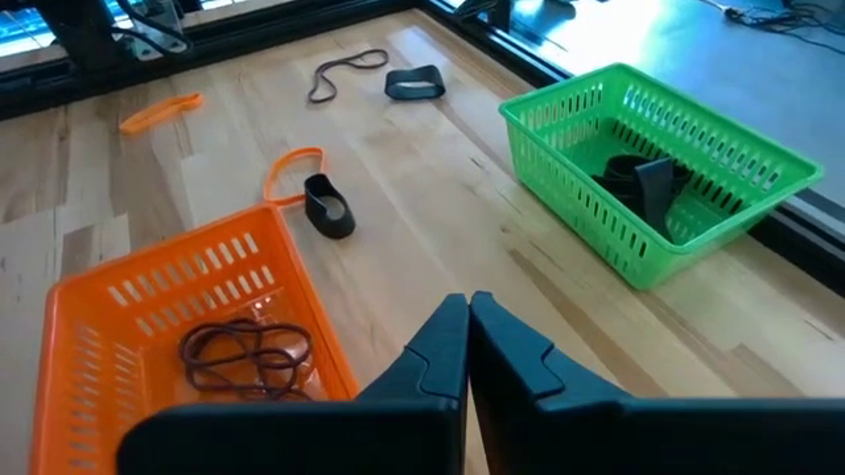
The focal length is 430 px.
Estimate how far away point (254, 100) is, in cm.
42.6
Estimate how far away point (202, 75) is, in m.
0.468
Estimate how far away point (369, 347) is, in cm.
23.7
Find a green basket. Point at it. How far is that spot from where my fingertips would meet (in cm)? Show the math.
Where the fingertips would meet: pixel (472, 310), depth ≈ 10.9 cm
Green basket: pixel (605, 114), depth ≈ 33.3 cm
Forward = object depth - fingertip depth = 33.3 - 10.9 = 22.4 cm
Right of the fingertips ≈ 12.5 cm
Down from the fingertips ≈ -11.5 cm
Total distance = √(forward² + right² + down²) = √(22.4² + 12.5² + (-11.5)²) = 28.1 cm
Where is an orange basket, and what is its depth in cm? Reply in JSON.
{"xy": [124, 309], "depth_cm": 22.5}
